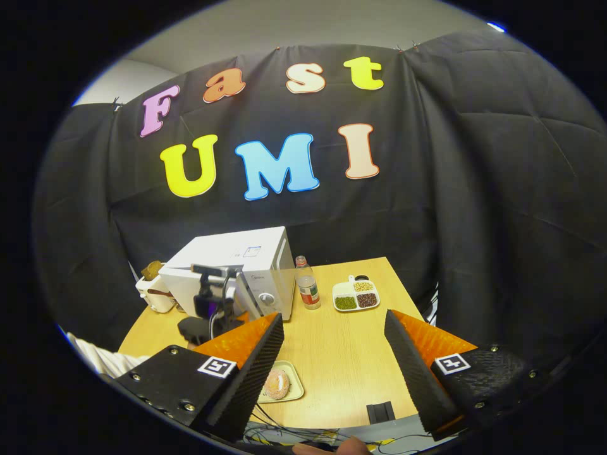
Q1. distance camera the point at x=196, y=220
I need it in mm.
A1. Around 899 mm.

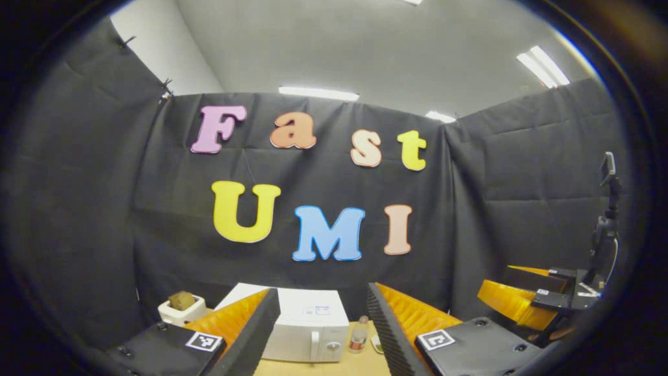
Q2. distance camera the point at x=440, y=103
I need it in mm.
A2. Around 2816 mm.

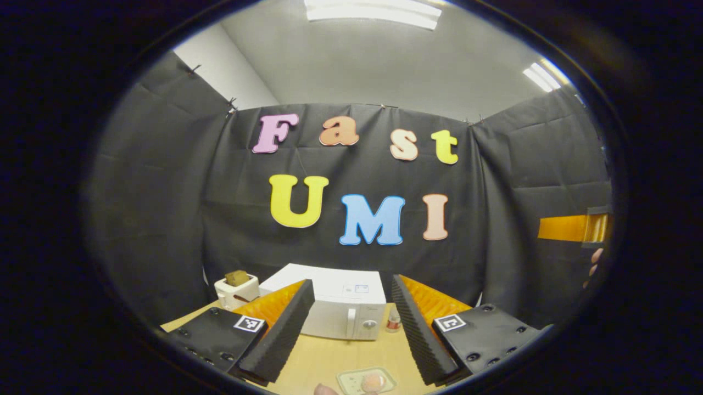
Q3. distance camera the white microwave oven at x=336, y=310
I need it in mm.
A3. Around 459 mm.

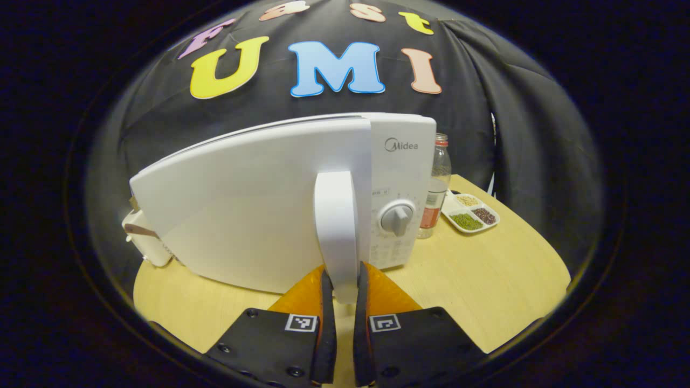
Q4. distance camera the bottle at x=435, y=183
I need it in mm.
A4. Around 256 mm.

